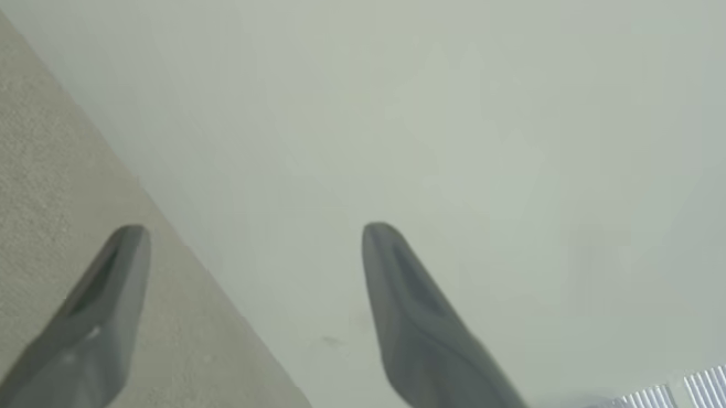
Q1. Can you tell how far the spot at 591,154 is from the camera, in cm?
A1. 81.8cm

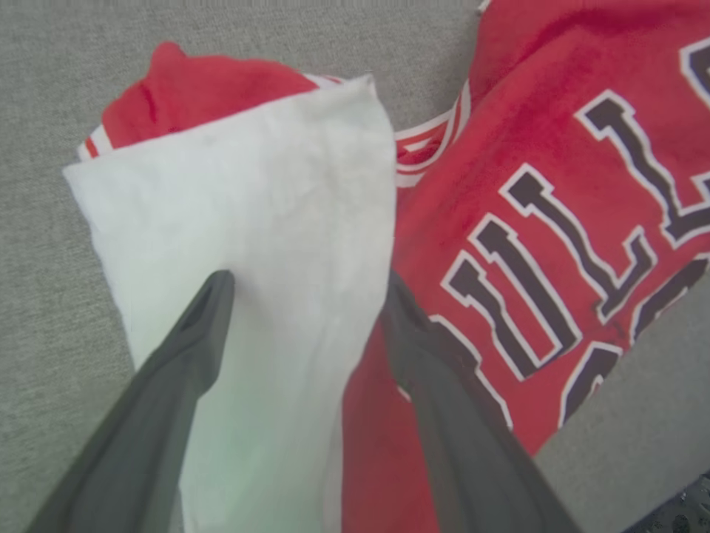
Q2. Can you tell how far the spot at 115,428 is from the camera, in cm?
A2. 5.8cm

